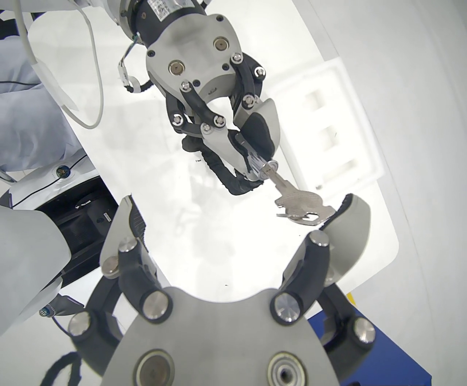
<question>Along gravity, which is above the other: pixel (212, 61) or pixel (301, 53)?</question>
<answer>pixel (212, 61)</answer>
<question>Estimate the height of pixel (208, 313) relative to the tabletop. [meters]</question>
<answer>0.360 metres</answer>
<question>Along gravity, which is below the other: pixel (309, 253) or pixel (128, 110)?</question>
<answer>pixel (128, 110)</answer>
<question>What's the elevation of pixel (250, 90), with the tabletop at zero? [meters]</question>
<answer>0.276 metres</answer>
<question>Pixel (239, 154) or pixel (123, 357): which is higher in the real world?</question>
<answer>pixel (123, 357)</answer>
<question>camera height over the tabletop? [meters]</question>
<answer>0.413 metres</answer>
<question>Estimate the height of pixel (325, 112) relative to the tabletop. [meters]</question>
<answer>0.031 metres</answer>
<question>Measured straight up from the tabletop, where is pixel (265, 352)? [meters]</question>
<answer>0.371 metres</answer>
